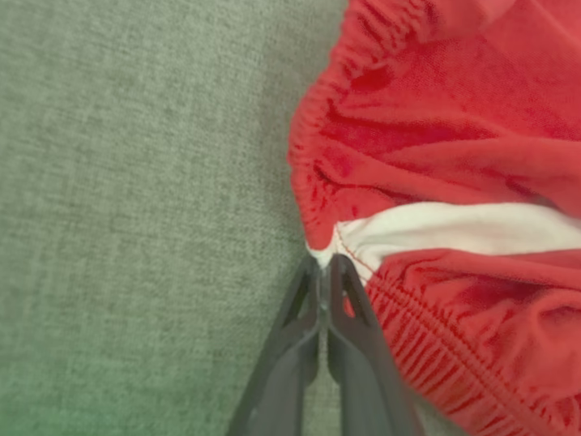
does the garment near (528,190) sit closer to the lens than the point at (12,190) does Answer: Nope.
